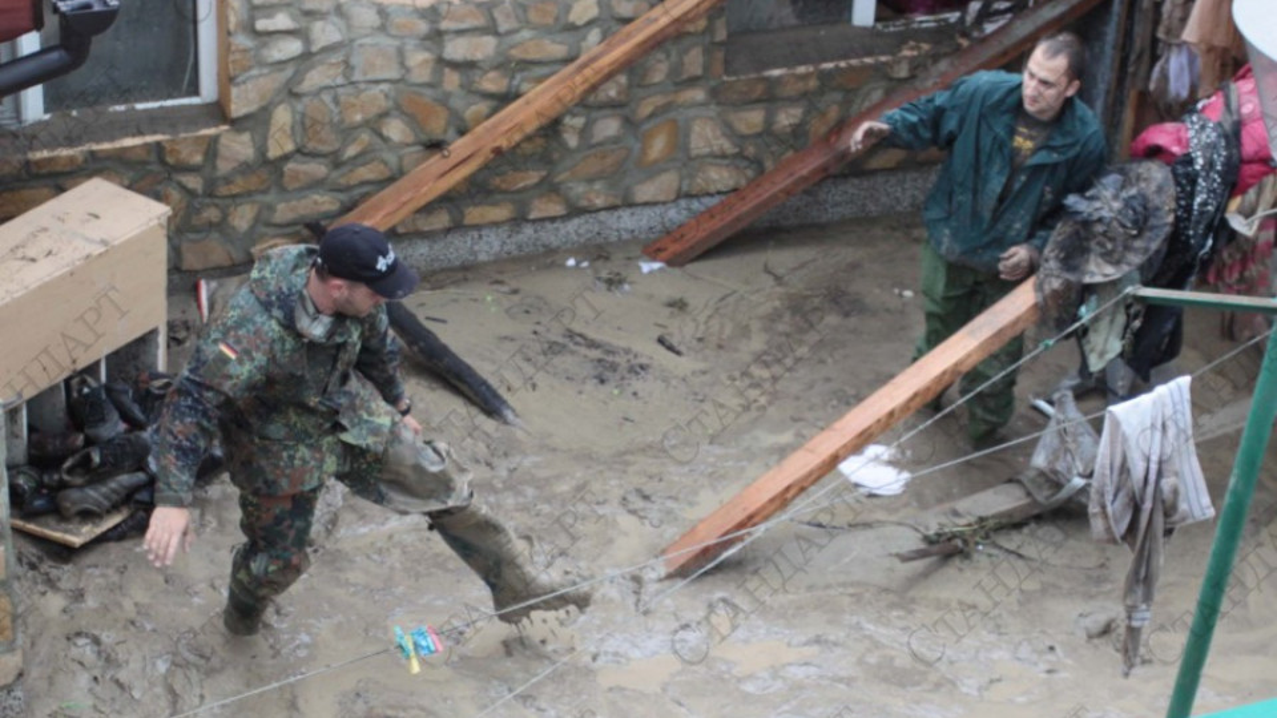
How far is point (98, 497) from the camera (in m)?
6.57
